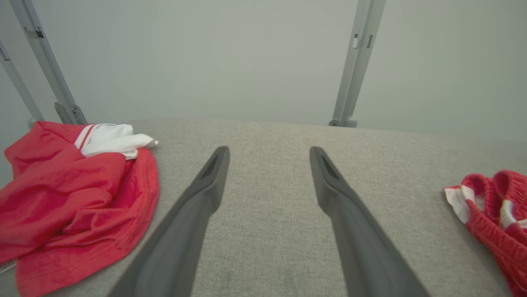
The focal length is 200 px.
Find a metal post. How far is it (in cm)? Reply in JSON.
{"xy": [356, 62], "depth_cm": 59.5}
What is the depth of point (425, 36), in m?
0.54
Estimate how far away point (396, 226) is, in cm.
20.1
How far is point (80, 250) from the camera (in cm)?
16.6
